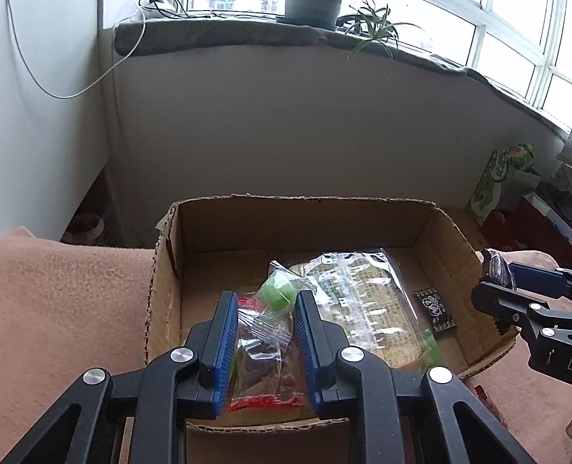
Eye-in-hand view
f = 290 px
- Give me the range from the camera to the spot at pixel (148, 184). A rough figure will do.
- 27 in or so.
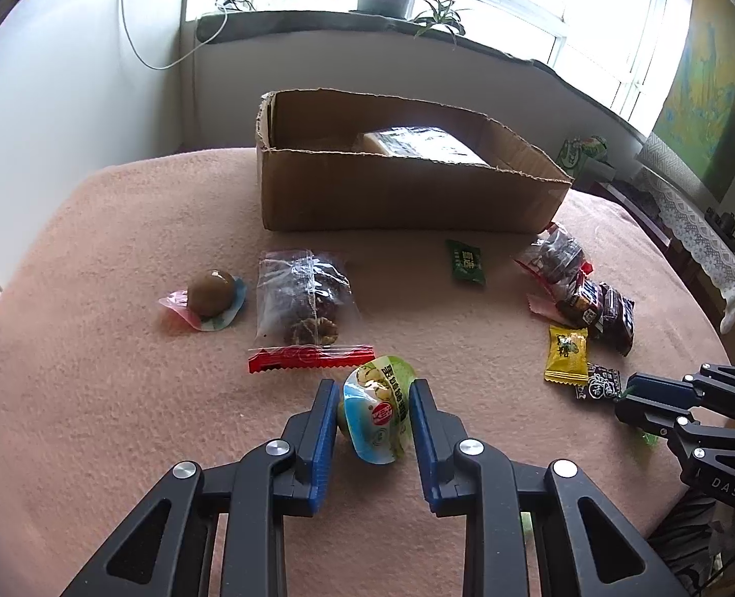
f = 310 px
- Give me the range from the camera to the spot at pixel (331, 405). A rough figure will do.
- 4 in or so.
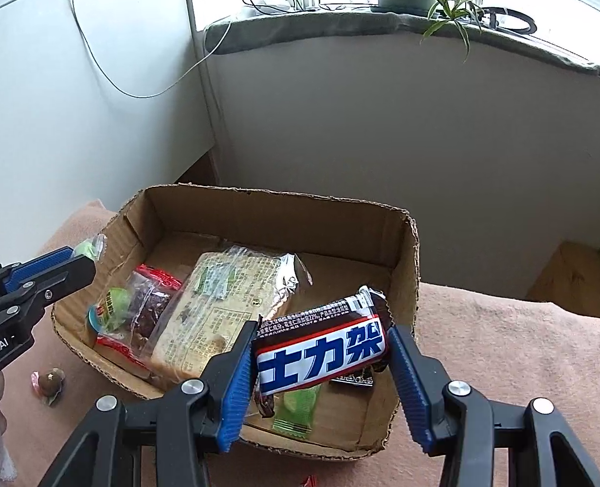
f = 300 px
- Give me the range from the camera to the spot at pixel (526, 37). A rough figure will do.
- 24 in or so.
